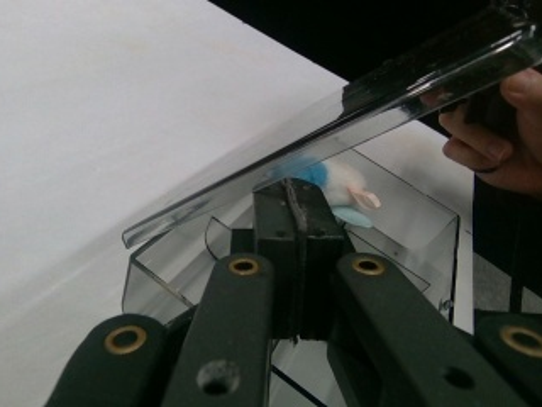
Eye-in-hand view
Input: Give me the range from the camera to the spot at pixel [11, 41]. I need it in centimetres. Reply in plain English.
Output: The range from the camera to the spot at pixel [11, 41] is 27.6 centimeters.
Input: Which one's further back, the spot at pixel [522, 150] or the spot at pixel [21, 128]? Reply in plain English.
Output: Given the spot at pixel [522, 150] and the spot at pixel [21, 128], the farther one from the lens is the spot at pixel [522, 150].
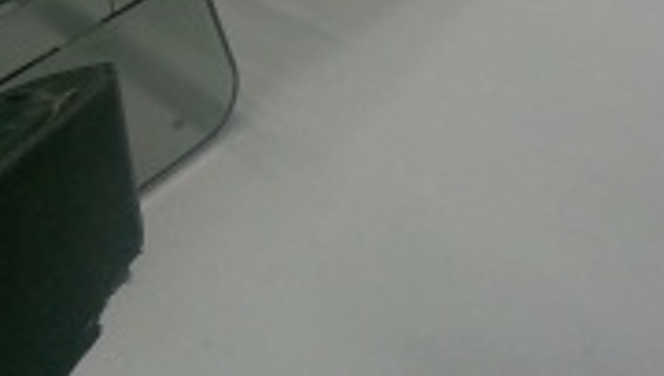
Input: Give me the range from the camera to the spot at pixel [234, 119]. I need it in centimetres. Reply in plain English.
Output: The range from the camera to the spot at pixel [234, 119] is 21.3 centimeters.
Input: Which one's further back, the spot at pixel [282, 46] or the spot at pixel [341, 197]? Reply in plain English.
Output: Given the spot at pixel [282, 46] and the spot at pixel [341, 197], the farther one from the lens is the spot at pixel [282, 46].
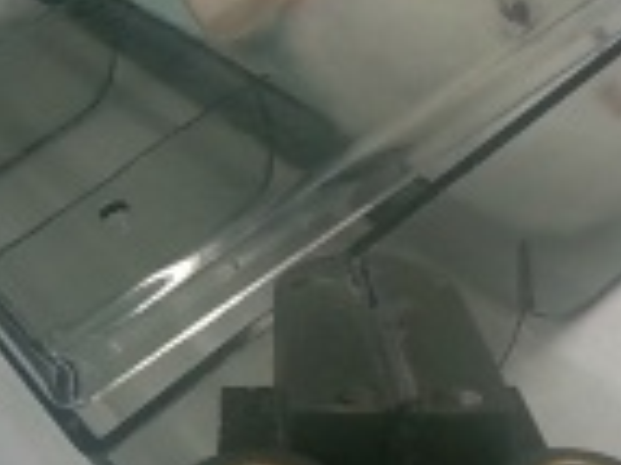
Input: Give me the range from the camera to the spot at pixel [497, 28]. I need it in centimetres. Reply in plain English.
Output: The range from the camera to the spot at pixel [497, 28] is 13.4 centimeters.
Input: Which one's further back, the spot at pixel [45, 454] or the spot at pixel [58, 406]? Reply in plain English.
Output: Given the spot at pixel [45, 454] and the spot at pixel [58, 406], the farther one from the lens is the spot at pixel [45, 454].
